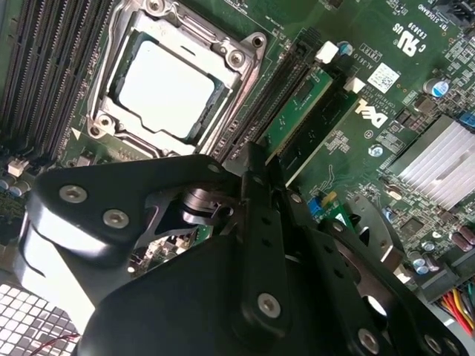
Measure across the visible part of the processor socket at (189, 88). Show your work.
True span ≈ 7.5 cm
Edges: (105, 59), (238, 105)
Span in the image = √((238 − 105)² + (105 − 59)²) = 141 px
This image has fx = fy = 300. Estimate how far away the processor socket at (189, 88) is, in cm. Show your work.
Depth = focal length × true span ÷ span in the image = 300 × 7.5 ÷ 141 = 16.0 cm
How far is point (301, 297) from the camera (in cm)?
8.0
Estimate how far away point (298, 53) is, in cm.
14.8
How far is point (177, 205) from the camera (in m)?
0.11
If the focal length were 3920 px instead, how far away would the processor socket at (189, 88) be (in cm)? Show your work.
Depth = focal length × true span ÷ span in the image = 3920 × 7.5 ÷ 141 = 208.5 cm
